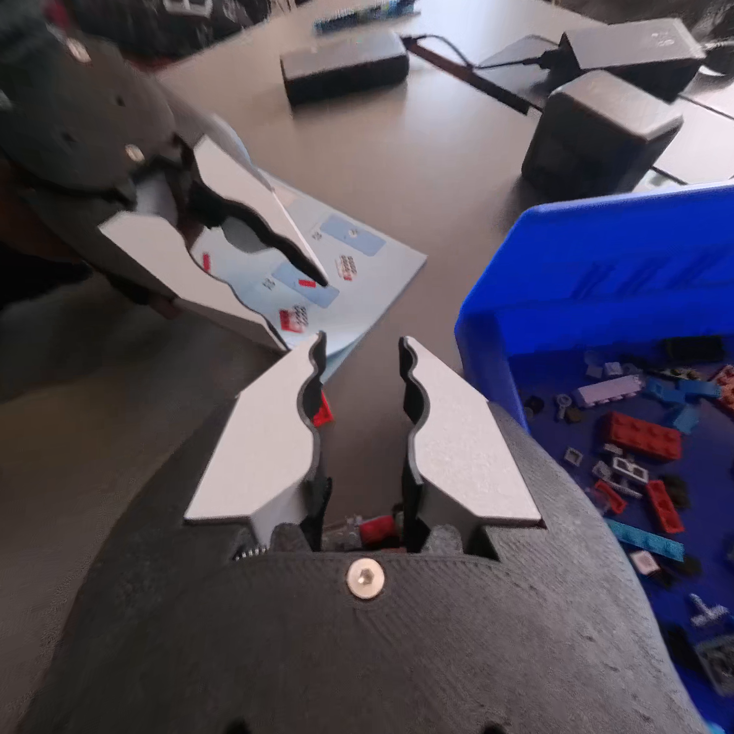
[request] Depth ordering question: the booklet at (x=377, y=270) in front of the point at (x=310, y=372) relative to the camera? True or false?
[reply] false
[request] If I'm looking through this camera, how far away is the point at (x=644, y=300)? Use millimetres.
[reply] About 159 millimetres from the camera.
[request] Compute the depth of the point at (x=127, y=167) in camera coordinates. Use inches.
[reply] It's 5.6 inches away.
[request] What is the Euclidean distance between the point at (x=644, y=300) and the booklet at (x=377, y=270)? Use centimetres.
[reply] Around 15.9 centimetres, point to point.
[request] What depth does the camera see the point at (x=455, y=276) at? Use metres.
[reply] Roughly 0.227 metres.
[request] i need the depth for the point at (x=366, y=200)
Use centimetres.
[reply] It's about 26.3 centimetres away.
